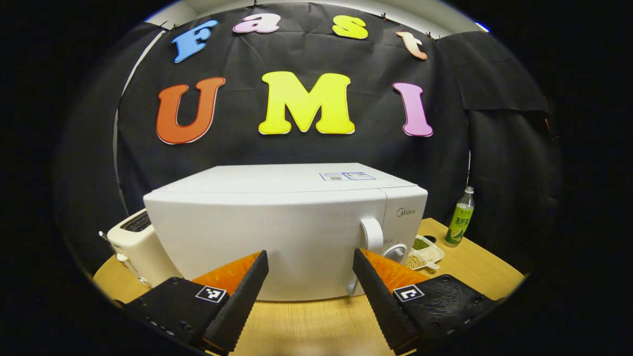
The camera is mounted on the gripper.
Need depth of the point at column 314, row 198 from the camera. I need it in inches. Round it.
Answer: 7 inches
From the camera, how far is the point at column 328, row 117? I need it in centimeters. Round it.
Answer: 56 centimeters
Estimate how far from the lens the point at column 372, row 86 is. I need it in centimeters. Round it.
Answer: 57 centimeters
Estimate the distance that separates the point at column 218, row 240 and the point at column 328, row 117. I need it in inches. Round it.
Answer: 21 inches
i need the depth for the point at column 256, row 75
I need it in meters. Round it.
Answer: 0.49 meters
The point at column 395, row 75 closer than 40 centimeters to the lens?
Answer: no
